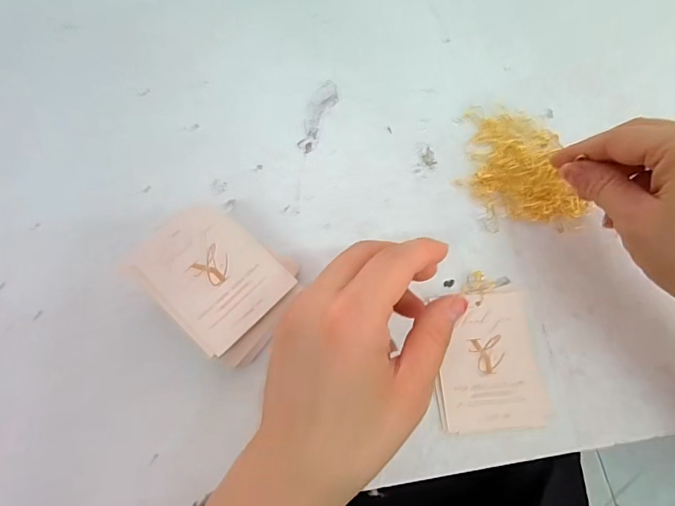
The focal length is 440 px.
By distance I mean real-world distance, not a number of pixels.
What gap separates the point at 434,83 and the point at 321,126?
0.312 feet

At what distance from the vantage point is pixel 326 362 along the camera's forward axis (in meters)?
0.170

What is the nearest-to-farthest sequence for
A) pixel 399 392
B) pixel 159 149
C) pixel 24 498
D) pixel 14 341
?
pixel 399 392 → pixel 24 498 → pixel 14 341 → pixel 159 149

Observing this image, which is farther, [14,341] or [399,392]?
[14,341]

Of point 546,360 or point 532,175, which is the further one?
point 532,175

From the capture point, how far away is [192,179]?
317 millimetres

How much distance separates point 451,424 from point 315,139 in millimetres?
217

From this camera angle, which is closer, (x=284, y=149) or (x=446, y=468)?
(x=446, y=468)

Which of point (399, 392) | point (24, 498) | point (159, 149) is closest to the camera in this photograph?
point (399, 392)

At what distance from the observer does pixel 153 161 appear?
325 mm

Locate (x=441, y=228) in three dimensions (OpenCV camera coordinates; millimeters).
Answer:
(72, -17, 304)

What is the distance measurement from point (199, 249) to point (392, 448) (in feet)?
0.511

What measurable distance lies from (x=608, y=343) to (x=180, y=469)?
270 mm

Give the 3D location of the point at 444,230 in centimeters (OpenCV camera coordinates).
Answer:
(7.4, -1.5, 30.4)

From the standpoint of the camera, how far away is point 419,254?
0.667ft

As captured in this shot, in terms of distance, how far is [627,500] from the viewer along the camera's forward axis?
87.5 centimetres

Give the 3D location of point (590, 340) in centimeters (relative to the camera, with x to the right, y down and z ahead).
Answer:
(15.9, 5.5, 27.5)

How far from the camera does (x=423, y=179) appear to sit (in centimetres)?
31.8

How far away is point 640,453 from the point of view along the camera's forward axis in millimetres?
869

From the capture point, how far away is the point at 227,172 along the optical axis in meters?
0.322

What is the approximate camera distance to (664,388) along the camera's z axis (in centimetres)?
26.5

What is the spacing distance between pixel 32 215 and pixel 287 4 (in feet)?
0.866

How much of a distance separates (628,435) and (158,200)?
335mm
